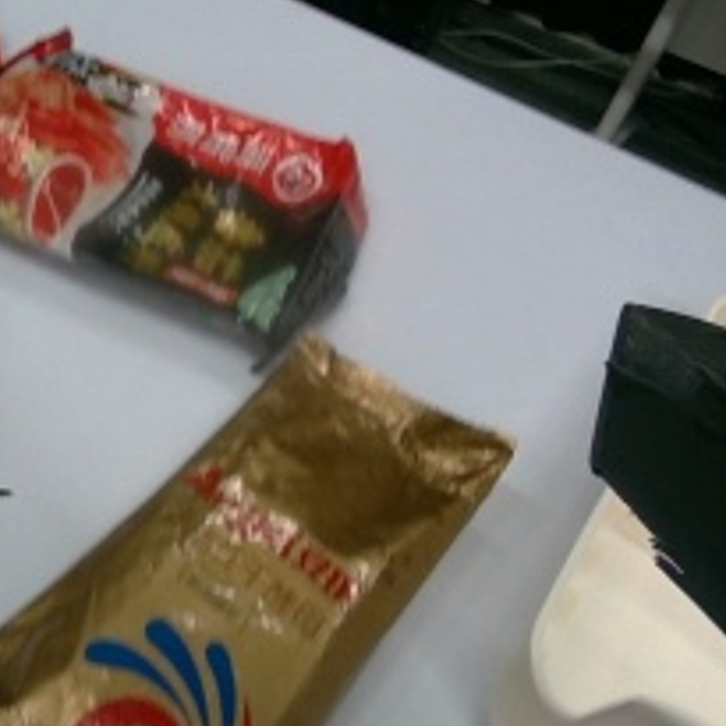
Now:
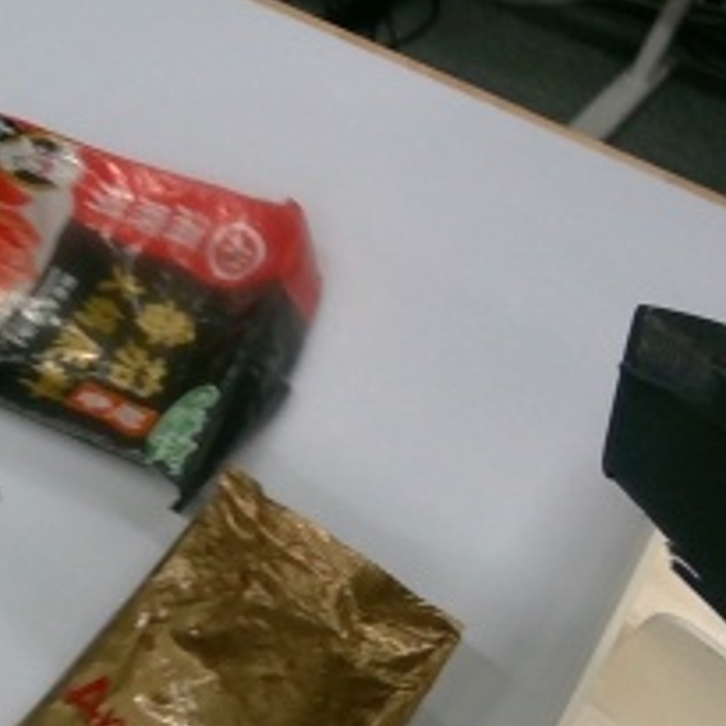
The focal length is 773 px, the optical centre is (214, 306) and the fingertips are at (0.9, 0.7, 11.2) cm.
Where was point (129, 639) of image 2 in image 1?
[237, 441]
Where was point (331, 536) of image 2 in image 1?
[394, 388]
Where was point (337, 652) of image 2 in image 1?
[405, 471]
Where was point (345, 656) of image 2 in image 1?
[412, 474]
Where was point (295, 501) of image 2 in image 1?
[361, 363]
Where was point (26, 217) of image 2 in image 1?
[117, 134]
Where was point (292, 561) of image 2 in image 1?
[361, 407]
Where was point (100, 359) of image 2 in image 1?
[186, 249]
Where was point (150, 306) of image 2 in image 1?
[225, 213]
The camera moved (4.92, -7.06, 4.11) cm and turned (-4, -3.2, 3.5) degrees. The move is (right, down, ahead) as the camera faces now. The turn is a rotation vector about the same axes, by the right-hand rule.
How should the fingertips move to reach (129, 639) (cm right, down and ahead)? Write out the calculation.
Same point in image 1: (237, 441)
Lens distortion: small
Corrected for the turn = (237, 441) rotated by (4, 3.2, -3.5) degrees = (286, 383)
Disparity in y = 383 − 639 = -256 px
Pixels from centre = 383 − 306 = 77 px
Depth = (focal length × move down − pixels from centre × move ahead) ÷ disparity = (773 × (-7.06) − 77 × 4.11) ÷ (-256) = (-5457.38 − 316.47) ÷ (-256) = -5773.85 ÷ (-256) = 22.6 cm
Right of the camera = (x − centre x) × depth ÷ focal length = (129 − 214) × 22.6 ÷ 773 = -2.5 cm
Down from the camera = (y − centre y) × depth ÷ focal length = (639 − 306) × 22.6 ÷ 773 = 9.7 cm
Offset = (right, down, depth) − fingertips = (-2.5, 9.7, 22.6) − (0.9, 0.7, 11.2) = (-3.4, 9.0, 11.4) cm
Between the fingers? no
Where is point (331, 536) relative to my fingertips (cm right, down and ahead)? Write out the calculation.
Same point in image 1: (394, 388)
Lens distortion: small
Corrected for the turn = (394, 388) rotated by (4, 3.2, -3.5) degrees = (442, 322)
Disparity in y = 322 − 536 = -214 px
Pixels from centre = 322 − 306 = 16 px
Depth = (focal length × move down − pixels from centre × move ahead) ÷ disparity = (773 × (-7.06) − 16 × 4.11) ÷ (-214) = (-5457.38 − 65.76) ÷ (-214) = -5523.14 ÷ (-214) = 25.8 cm
Right of the camera = (x − centre x) × depth ÷ focal length = (331 − 214) × 25.8 ÷ 773 = 3.9 cm
Down from the camera = (y − centre y) × depth ÷ focal length = (536 − 306) × 25.8 ÷ 773 = 7.7 cm
Offset = (right, down, depth) − fingertips = (3.9, 7.7, 25.8) − (0.9, 0.7, 11.2) = (3.0, 7.0, 14.6) cm
Between the fingers? no
